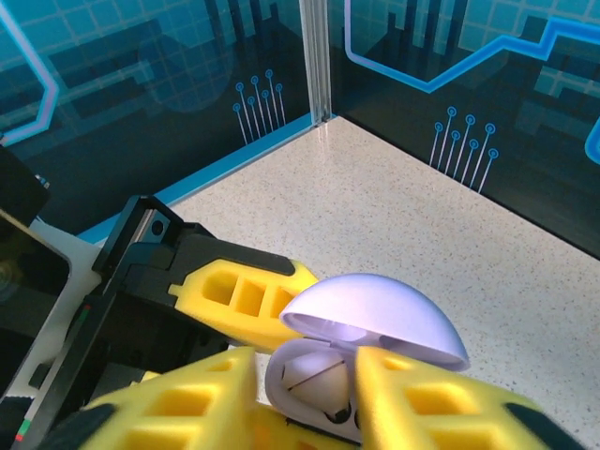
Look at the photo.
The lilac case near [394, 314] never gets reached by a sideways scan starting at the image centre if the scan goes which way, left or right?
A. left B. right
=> A. left
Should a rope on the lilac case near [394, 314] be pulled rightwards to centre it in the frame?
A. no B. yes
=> A. no
